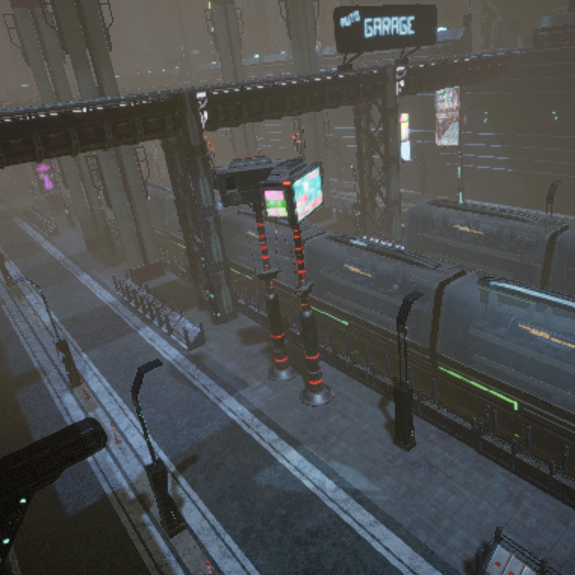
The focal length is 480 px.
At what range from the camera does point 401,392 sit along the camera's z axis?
15791 mm

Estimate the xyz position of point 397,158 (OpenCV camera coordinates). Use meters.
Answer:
(7.39, -8.65, 31.57)

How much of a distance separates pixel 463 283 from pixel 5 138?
717 inches

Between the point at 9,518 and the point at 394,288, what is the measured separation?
48.8ft

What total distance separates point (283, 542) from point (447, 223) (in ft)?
61.3

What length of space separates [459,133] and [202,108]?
2617 centimetres

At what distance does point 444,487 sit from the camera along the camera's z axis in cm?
1513

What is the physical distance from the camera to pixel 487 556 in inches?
486

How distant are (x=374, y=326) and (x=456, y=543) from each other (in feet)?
30.3

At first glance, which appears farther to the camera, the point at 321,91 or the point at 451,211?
the point at 451,211

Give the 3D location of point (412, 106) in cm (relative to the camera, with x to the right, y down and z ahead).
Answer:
(1184, -1702, 4427)

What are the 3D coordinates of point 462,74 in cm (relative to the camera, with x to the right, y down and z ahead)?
(1223, -1482, 3248)

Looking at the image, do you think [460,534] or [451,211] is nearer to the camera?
[460,534]

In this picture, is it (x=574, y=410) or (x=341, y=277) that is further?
(x=341, y=277)

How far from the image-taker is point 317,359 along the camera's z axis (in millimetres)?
19308

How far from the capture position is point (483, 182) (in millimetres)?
40936

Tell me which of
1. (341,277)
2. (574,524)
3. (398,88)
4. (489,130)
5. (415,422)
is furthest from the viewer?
(489,130)

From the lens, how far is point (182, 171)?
85.1 ft

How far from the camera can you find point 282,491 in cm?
1605

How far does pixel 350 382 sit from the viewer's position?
2076cm

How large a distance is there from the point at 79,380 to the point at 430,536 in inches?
667

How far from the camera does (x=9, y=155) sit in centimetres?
1901

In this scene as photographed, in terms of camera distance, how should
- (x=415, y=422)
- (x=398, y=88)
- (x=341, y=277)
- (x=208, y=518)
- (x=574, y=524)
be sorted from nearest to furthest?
(x=574, y=524) → (x=208, y=518) → (x=415, y=422) → (x=341, y=277) → (x=398, y=88)
